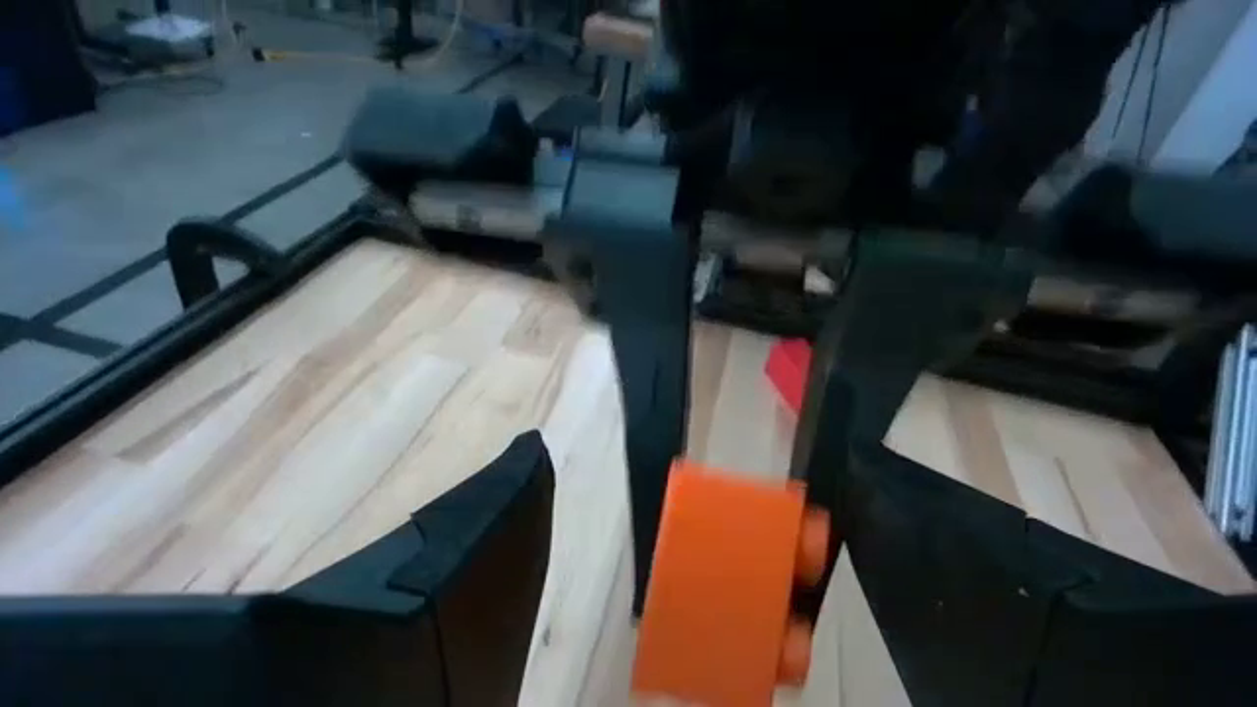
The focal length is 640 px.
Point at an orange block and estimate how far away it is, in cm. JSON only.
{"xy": [721, 572], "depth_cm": 8.8}
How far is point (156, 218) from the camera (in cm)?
216.8
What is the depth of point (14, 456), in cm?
33.9
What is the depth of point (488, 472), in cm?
9.0
